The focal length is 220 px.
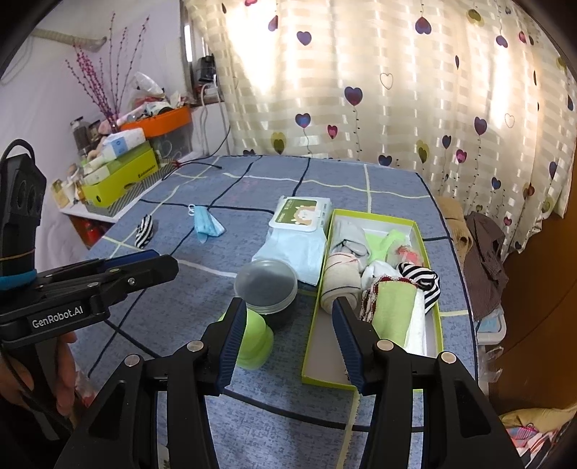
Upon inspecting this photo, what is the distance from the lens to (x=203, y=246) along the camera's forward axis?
0.373m

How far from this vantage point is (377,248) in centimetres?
32.5

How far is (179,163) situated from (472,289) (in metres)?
1.096

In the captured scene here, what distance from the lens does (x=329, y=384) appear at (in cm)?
18.3

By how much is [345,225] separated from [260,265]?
0.141m

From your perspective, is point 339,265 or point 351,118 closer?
point 339,265

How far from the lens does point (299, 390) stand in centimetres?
19.9

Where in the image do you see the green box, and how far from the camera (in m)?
(438, 325), 0.204 m

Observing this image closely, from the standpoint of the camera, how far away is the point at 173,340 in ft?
0.794

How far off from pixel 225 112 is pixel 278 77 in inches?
11.30

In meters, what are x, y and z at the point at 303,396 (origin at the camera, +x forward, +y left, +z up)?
(0.192, -0.016, -0.157)

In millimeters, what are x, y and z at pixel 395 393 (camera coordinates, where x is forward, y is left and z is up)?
(51, -33, -45)

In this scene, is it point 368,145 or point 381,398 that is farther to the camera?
point 368,145

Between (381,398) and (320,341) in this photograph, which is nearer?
(381,398)

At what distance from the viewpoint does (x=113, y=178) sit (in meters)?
0.514

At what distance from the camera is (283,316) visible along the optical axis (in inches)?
9.42

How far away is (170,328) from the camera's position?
255 mm

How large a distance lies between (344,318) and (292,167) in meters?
0.558
